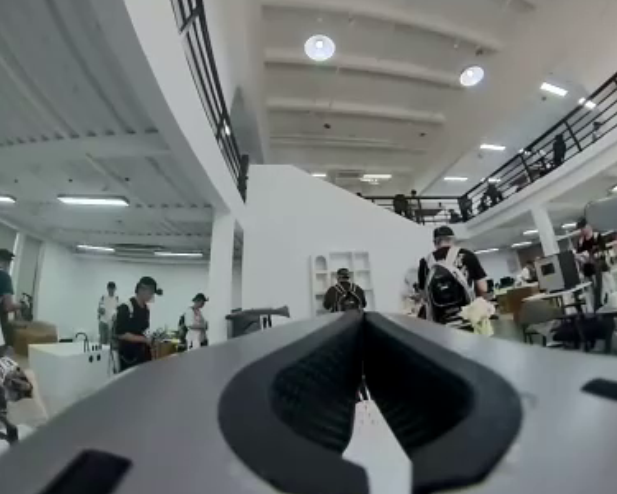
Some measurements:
1. Find the distance between the point at (232, 91) and the camera.
A) 18.62 m
B) 8.66 m
C) 4.03 m
D) 40.02 m
C)
2. What's the z-distance of the point at (464, 140) from the camera?
A) 6.49 m
B) 4.58 m
A)
3. Tell me the distance from the viewpoint to the point at (395, 109).
A) 14.12 m
B) 2.94 m
C) 6.45 m
C)
4. What's the straight distance from the point at (464, 140) over to the point at (491, 193)?
A) 2.14 m
B) 1.02 m
A)
5. Roughly how far is the point at (395, 109) from the point at (232, 91) in the actual scene?
A) 3.30 m
B) 2.19 m
C) 7.47 m
D) 4.96 m
D)
6. What's the range from the camera to the point at (491, 193)?
A) 5.72 m
B) 3.17 m
C) 1.75 m
D) 10.33 m
A)
